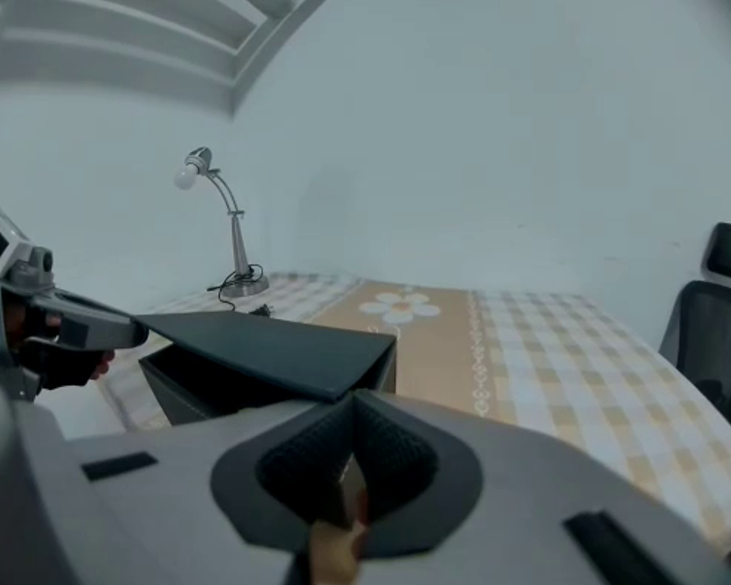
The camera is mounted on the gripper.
[request] Compute the depth of the surface at 272,102 in camera coordinates. Use centimetres.
[reply] 62.1
[request] From where this photo was taken, how far away is the surface at 449,182, in centimetres?
[reply] 53.4
[request] Determine the distance from the surface at 263,296 to the surface at 152,180. Use centimetres.
[reply] 55.6
